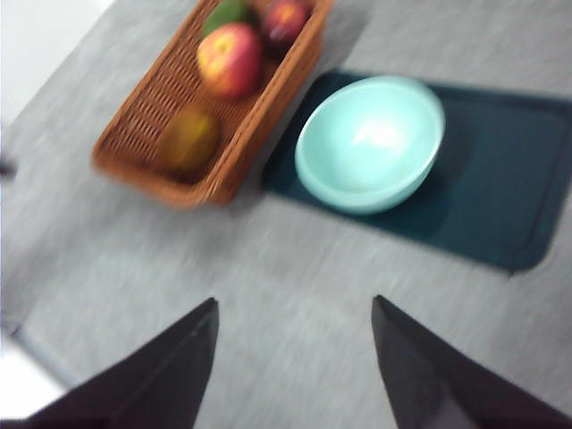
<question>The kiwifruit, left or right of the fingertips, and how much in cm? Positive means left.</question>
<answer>11.0</answer>
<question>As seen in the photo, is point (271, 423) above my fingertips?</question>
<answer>no</answer>
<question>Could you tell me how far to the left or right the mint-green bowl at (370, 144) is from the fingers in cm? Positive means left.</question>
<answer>-7.5</answer>
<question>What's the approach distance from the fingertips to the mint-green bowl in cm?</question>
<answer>28.4</answer>
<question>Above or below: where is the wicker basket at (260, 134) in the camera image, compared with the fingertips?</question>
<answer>above</answer>
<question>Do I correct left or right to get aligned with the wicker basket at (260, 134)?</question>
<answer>left</answer>
